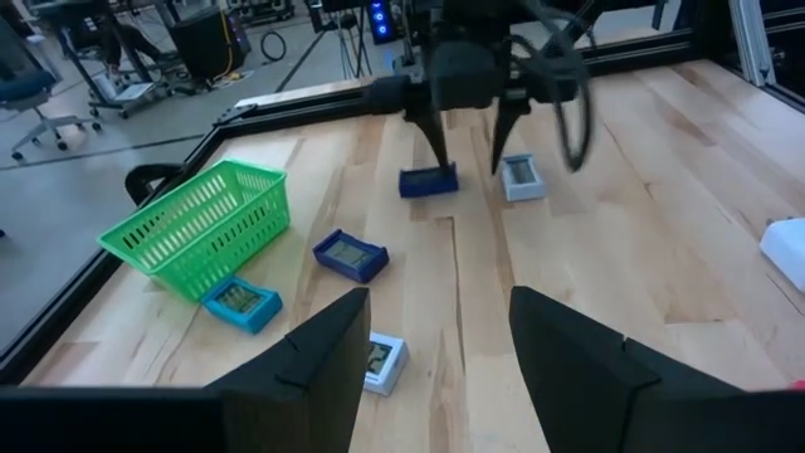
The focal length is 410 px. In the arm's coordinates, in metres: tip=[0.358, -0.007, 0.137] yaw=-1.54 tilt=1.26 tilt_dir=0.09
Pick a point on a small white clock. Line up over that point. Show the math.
Small white clock: at (390, 351)
Spot straight below the gripper: below the picture
Gap right in the picture ≈ -0.048 m
Gap up in the picture ≈ 0.088 m
Picture right, in the arm's axes = (cos(yaw), sin(yaw)) = (cos(-1.54), sin(-1.54)) = (0.031, -1.000)
Picture up, in the arm's axes = (-sin(yaw), cos(yaw)) = (1.000, 0.031)
Move = gap right · picture right + gap up · picture up = -0.048 · (0.031, -1.000) + 0.088 · (1.000, 0.031) = (0.087, 0.051) m
New position = tip + move = (0.358, -0.007) + (0.087, 0.051) = (0.445, 0.044) m
Distance to move = √(0.087² + 0.051²) = 0.101 m
Lined up to begin with (within 0.02 m)? 0.101 ≥ 0.02, so no
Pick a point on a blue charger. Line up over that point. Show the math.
Blue charger: at (247, 306)
Spot straight below the gripper: below the picture
Gap right in the picture ≈ -0.172 m
Gap up in the picture ≈ 0.148 m
Picture right, in the arm's axes = (cos(yaw), sin(yaw)) = (cos(-1.54), sin(-1.54)) = (0.031, -1.000)
Picture up, in the arm's axes = (-sin(yaw), cos(yaw)) = (1.000, 0.031)
Move = gap right · picture right + gap up · picture up = -0.172 · (0.031, -1.000) + 0.148 · (1.000, 0.031) = (0.143, 0.177) m
New position = tip + move = (0.358, -0.007) + (0.143, 0.177) = (0.501, 0.170) m
Distance to move = √(0.143² + 0.177²) = 0.228 m
Lined up to begin with (within 0.02 m)? 0.228 ≥ 0.02, so no
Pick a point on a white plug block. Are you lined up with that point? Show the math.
White plug block: at (784, 237)
Spot straight below the gripper: below the picture
Gap right in the picture ≈ 0.218 m
Gap up in the picture ≈ 0.133 m
Picture right, in the arm's axes = (cos(yaw), sin(yaw)) = (cos(-1.54), sin(-1.54)) = (0.031, -1.000)
Picture up, in the arm's axes = (-sin(yaw), cos(yaw)) = (1.000, 0.031)
Move = gap right · picture right + gap up · picture up = 0.218 · (0.031, -1.000) + 0.133 · (1.000, 0.031) = (0.140, -0.214) m
New position = tip + move = (0.358, -0.007) + (0.140, -0.214) = (0.498, -0.221) m
Distance to move = √(0.140² + (-0.214)²) = 0.256 m
Lined up (within 0.02 m)? 0.256 ≥ 0.02, so no
